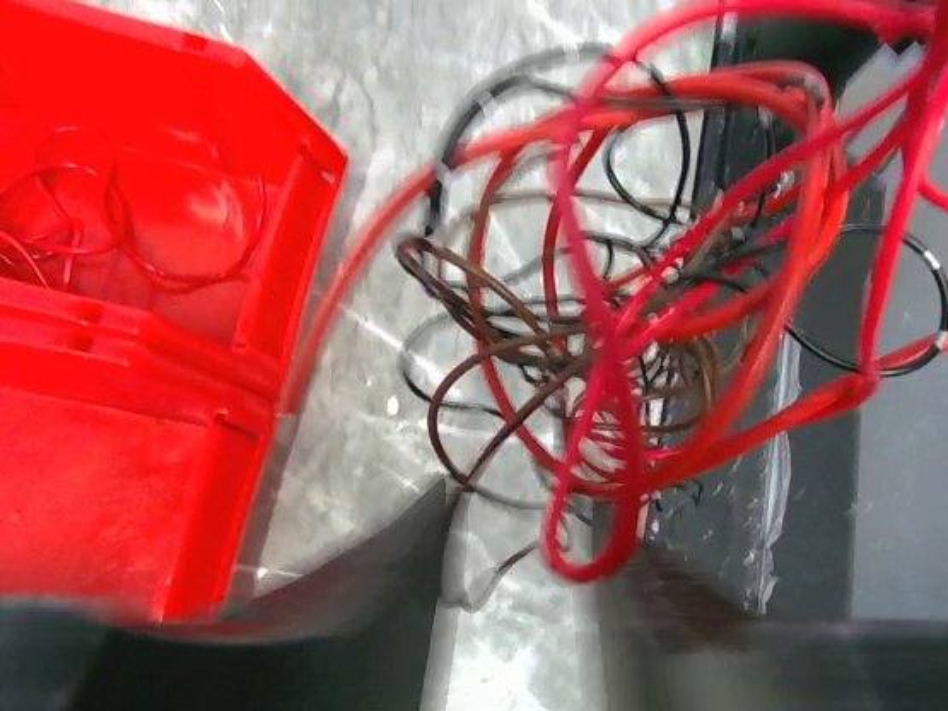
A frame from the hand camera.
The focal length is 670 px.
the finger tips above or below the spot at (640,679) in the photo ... above
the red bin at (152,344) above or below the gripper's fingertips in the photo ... above
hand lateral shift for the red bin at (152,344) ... left 0.13 meters
